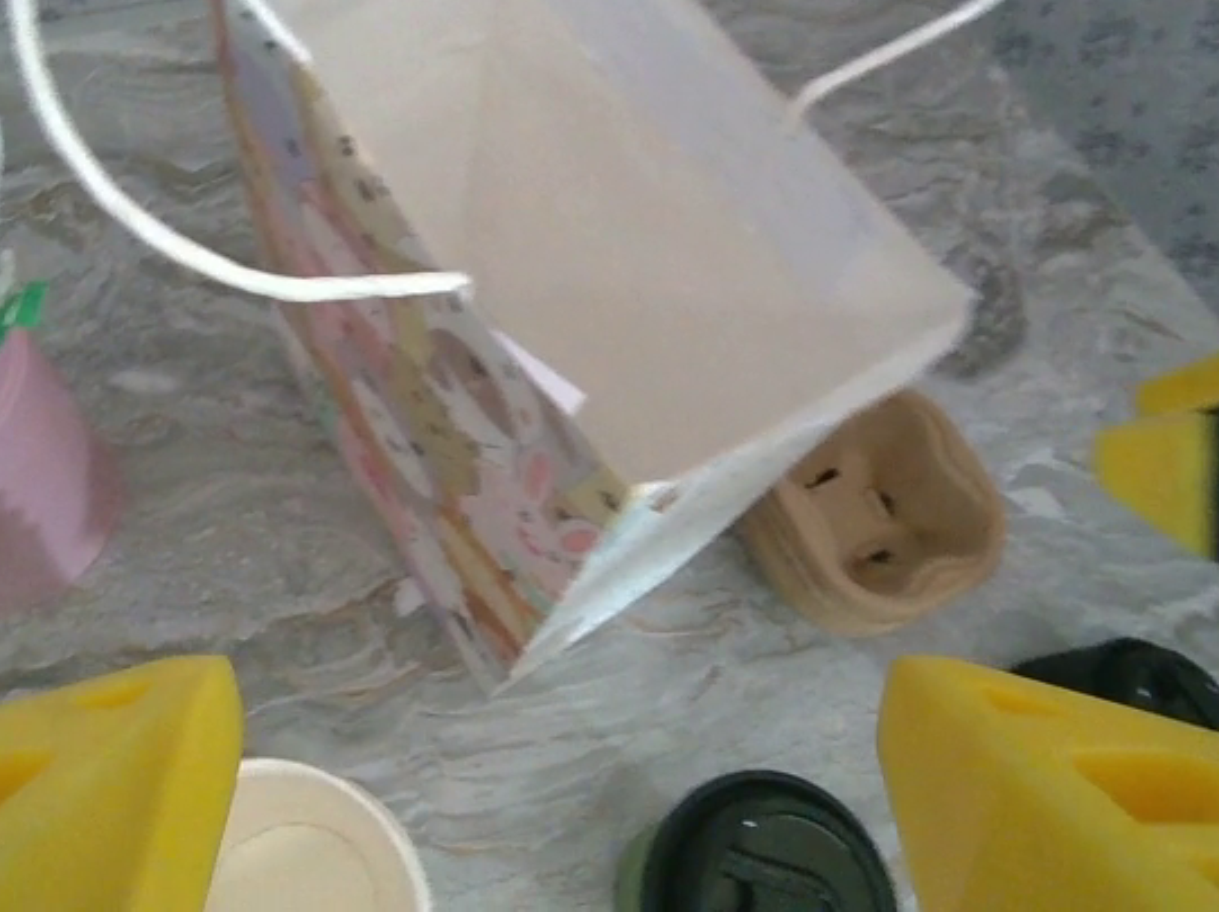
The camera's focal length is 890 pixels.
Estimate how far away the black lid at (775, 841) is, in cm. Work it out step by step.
Actual size ~ 7.5 cm
Endpoints: (654, 841), (870, 841)
Apparent size = 870 - 654 = 216 px
Distance = focal length * actual size / apparent size = 890 * 7.5 / 216 = 30.9 cm
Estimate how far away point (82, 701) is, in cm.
7.9
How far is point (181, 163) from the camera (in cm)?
52.3
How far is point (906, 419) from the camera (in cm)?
43.3
